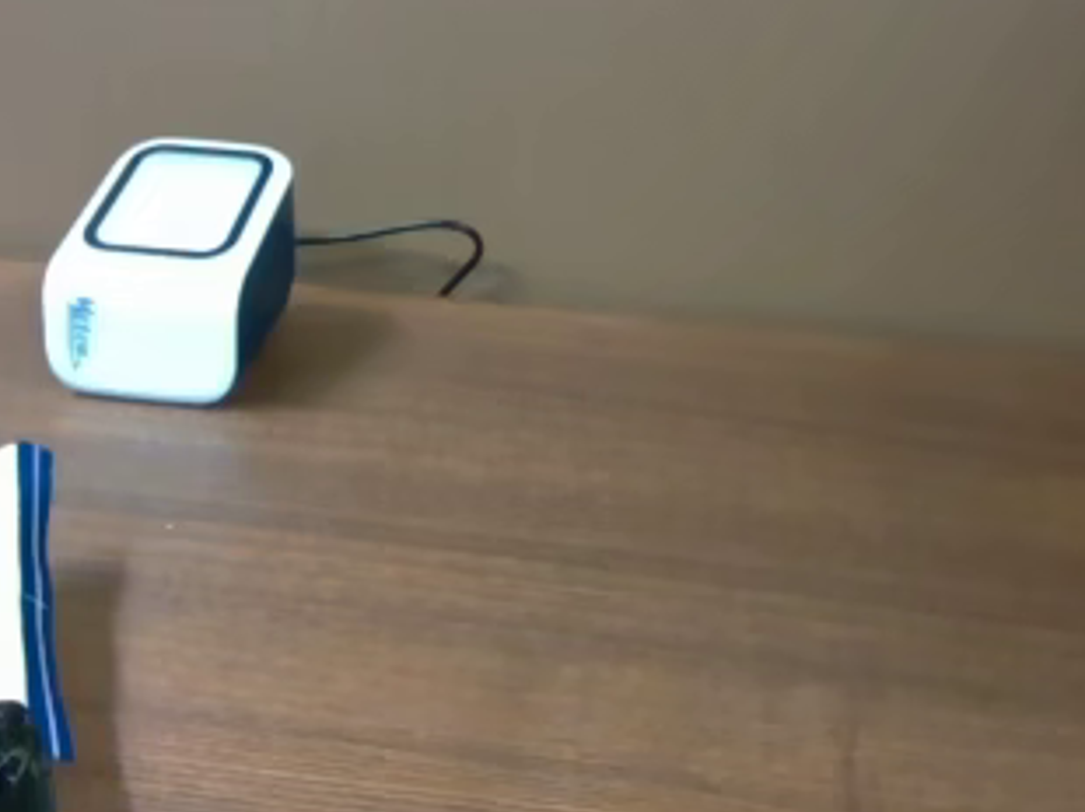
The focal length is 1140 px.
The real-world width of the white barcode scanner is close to 11 cm.
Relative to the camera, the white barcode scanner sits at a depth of 50 cm.
